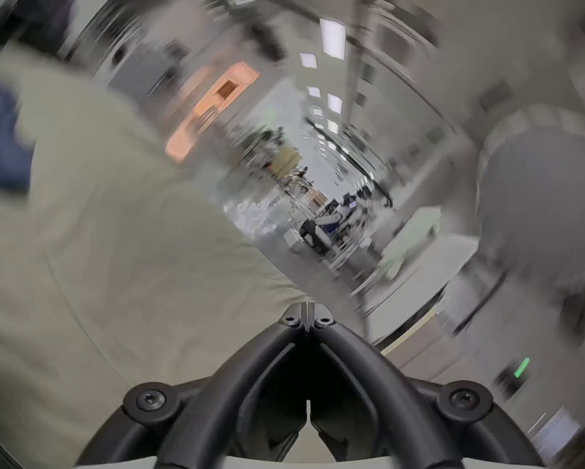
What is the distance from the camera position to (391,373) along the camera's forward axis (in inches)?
2.38

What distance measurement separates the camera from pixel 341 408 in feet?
0.224

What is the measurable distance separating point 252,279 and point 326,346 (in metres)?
0.752

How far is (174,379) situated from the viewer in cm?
29.5

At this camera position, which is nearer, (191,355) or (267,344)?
(267,344)

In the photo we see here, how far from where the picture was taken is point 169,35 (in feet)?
5.025

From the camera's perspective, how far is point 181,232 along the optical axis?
60.3 cm

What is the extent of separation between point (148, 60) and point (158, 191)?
2.252m

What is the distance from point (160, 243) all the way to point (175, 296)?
0.138 meters

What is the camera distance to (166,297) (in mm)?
406

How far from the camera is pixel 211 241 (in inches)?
28.92

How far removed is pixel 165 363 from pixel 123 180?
1.453 ft

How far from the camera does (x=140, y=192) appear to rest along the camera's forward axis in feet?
1.715

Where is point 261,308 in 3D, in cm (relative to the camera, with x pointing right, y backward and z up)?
(-10.1, -71.8, -24.0)

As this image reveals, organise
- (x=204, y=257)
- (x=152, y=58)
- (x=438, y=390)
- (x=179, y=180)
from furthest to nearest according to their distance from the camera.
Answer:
1. (x=152, y=58)
2. (x=179, y=180)
3. (x=204, y=257)
4. (x=438, y=390)

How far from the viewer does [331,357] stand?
7.5cm

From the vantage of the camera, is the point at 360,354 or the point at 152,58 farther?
the point at 152,58

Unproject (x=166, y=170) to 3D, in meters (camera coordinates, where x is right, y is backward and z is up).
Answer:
(-0.465, -0.734, 0.219)

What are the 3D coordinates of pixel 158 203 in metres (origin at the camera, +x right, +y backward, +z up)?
(-0.382, -0.575, 0.077)

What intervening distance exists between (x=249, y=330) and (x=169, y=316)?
9.82 inches

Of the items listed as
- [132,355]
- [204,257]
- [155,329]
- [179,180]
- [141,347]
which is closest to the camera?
[132,355]

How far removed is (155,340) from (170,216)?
375mm

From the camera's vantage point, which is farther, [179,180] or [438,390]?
[179,180]
